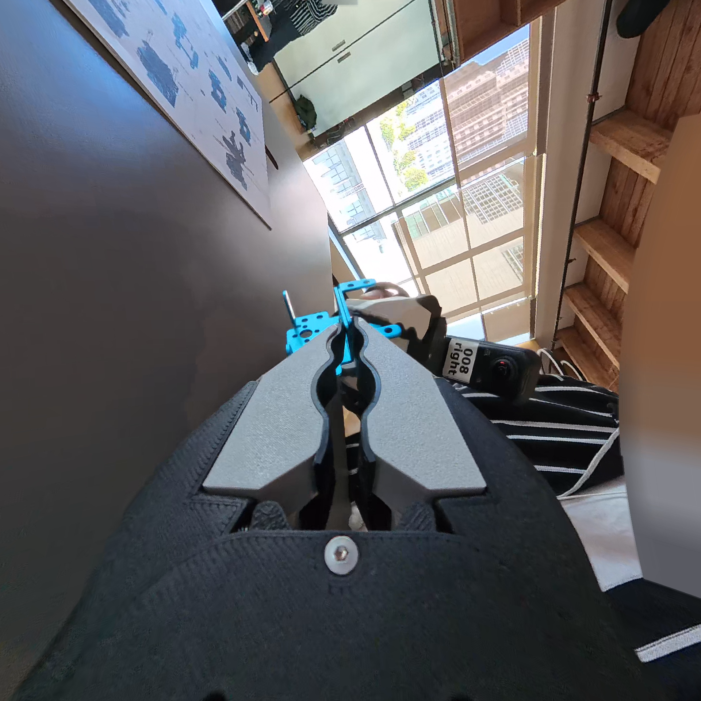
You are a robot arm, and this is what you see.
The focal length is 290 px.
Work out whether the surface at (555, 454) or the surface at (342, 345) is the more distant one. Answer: Looks like the surface at (555, 454).
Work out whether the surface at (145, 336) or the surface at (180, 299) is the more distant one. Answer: Looks like the surface at (180, 299).
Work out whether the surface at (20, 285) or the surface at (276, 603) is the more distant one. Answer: Looks like the surface at (20, 285).
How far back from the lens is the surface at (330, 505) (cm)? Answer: 24.7 centimeters from the camera.
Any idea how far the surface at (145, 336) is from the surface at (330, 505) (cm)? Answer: Estimated: 19.0 centimeters.
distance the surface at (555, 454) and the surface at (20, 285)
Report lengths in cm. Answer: My estimate is 40.5 centimeters.
